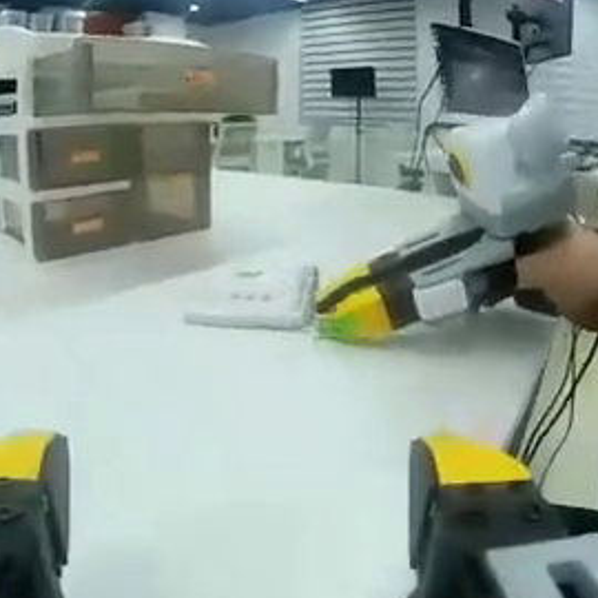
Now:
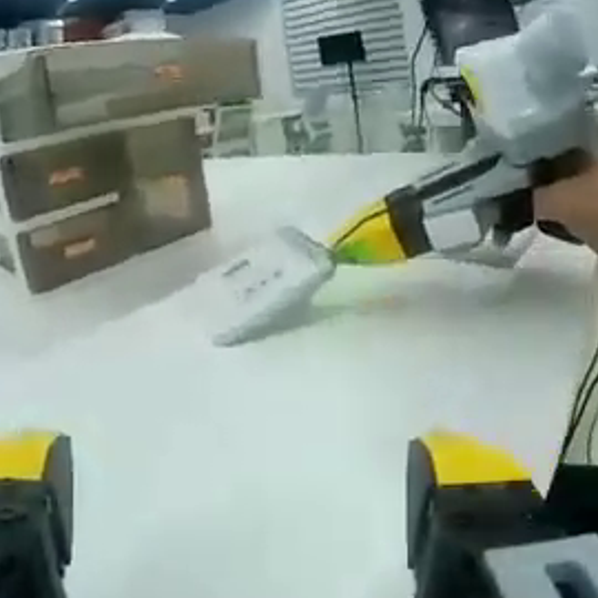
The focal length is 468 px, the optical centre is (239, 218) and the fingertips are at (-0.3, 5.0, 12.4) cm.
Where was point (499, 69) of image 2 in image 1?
[490, 149]
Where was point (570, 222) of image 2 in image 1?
[548, 288]
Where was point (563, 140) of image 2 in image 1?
[545, 216]
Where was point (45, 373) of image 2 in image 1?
[47, 336]
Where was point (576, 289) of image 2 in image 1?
[548, 326]
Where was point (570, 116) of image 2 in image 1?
[554, 195]
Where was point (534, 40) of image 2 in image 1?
[527, 125]
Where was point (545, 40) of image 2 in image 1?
[538, 125]
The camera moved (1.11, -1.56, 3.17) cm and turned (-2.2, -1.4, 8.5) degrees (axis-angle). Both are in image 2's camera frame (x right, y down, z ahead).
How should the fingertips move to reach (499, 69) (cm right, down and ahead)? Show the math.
Match in image 1: (490, 149)
Lens distortion: too large to triangulate
Estimated depth ≈ 21.5 cm
Right of the camera ≈ 14.0 cm
Down from the camera ≈ -8.1 cm
From the fingertips = (right, down, depth) - fingertips = (14.0, -8.1, 21.5) - (-0.3, 5.0, 12.4) = (14.3, -13.1, 9.1) cm
If I closed now, would that point be between the fingertips? no
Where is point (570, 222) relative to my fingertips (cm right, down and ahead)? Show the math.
Match in image 1: (548, 288)
Lens distortion: too large to triangulate
Estimated depth ≈ 22.0 cm
Right of the camera ≈ 19.1 cm
Down from the camera ≈ 0.2 cm
From the fingertips = (right, down, depth) - fingertips = (19.1, 0.2, 22.0) - (-0.3, 5.0, 12.4) = (19.4, -4.8, 9.6) cm
If I closed now, would that point be between the fingertips? no
